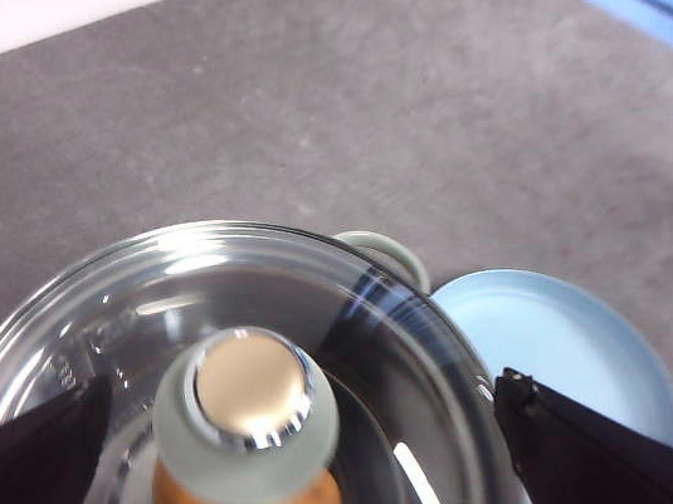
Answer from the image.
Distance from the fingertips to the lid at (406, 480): twenty-one centimetres.
